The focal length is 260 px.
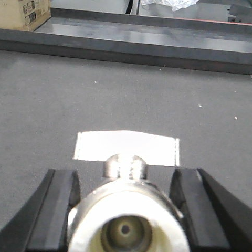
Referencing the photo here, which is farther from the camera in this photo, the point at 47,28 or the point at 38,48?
the point at 47,28

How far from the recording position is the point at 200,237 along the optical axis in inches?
3.01

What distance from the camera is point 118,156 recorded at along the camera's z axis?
12.2 centimetres

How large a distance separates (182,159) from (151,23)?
67.1cm

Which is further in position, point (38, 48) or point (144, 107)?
point (38, 48)

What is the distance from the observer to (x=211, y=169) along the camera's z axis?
0.57 metres

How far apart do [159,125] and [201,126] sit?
107 millimetres

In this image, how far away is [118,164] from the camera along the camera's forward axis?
11.6cm

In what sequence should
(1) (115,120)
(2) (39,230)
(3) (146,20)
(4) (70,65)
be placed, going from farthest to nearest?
1. (3) (146,20)
2. (4) (70,65)
3. (1) (115,120)
4. (2) (39,230)

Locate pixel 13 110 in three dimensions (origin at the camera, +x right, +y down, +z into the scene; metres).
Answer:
(-0.284, -0.039, 0.661)

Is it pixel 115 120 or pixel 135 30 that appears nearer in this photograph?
pixel 115 120

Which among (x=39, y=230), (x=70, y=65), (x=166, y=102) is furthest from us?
(x=70, y=65)

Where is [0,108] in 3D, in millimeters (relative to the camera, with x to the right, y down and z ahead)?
(-317, -43, 662)

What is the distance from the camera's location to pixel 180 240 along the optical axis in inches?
3.23

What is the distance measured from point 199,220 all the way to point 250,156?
586 mm

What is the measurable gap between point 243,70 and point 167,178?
19.88 inches

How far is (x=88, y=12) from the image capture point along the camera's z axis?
40.72 inches

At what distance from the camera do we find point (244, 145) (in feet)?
2.07

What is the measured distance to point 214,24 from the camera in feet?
3.37

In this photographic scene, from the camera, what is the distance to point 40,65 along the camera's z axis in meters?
0.81

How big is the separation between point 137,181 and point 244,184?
519 millimetres

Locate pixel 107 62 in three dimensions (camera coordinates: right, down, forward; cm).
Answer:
(-6.1, -20.8, 84.8)
